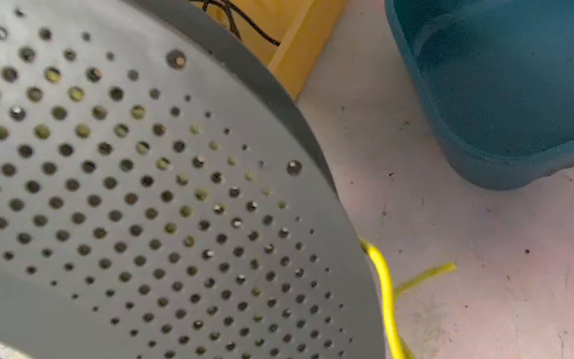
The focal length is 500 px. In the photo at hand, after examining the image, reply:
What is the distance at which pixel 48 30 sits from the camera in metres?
0.10

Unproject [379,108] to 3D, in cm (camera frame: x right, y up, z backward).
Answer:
(6.9, 4.7, -35.7)

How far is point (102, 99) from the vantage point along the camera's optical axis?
4.16 inches

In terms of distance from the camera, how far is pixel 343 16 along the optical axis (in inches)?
15.54

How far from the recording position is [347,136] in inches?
14.00

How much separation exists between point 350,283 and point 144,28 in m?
0.07

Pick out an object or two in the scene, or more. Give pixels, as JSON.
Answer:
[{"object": "cables", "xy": [387, 308]}]

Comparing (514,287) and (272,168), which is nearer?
(272,168)

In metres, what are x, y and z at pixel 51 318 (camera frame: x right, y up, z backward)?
(-0.046, -0.027, -0.117)

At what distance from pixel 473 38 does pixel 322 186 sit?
290mm

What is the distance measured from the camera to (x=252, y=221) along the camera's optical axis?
0.11 m

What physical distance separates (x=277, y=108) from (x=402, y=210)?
228mm

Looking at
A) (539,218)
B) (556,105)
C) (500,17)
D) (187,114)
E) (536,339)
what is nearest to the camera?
(187,114)

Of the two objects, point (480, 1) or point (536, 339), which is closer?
point (536, 339)

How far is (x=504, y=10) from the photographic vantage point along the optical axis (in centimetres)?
35.5

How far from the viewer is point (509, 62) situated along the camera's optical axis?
1.111 ft

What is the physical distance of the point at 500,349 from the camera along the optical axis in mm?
276
